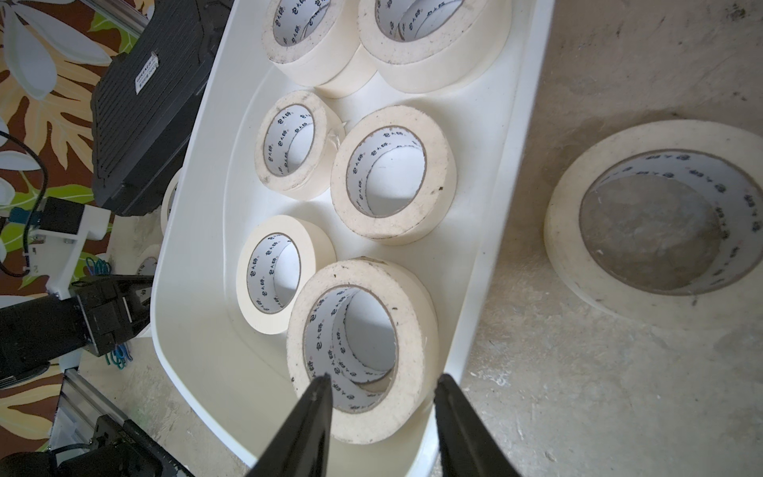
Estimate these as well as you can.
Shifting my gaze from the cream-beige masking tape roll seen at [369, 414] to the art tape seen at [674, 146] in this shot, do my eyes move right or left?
Right.
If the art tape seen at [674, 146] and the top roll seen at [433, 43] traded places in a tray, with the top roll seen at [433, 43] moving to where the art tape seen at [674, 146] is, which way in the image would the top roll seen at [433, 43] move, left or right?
Right.
